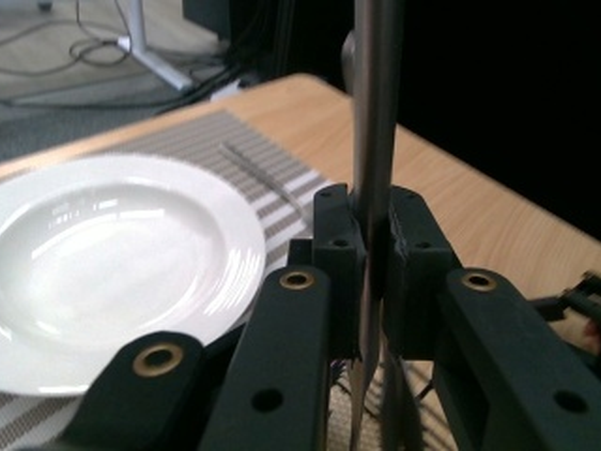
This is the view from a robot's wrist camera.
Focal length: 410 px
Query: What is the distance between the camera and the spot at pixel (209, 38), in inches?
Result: 87.7in
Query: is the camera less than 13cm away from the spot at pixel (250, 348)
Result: yes
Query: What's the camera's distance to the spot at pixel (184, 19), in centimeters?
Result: 232.7cm
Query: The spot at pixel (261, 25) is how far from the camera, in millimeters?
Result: 1856mm
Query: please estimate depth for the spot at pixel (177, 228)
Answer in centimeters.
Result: 35.0cm
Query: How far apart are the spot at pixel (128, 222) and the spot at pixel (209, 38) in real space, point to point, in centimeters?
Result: 216.0cm
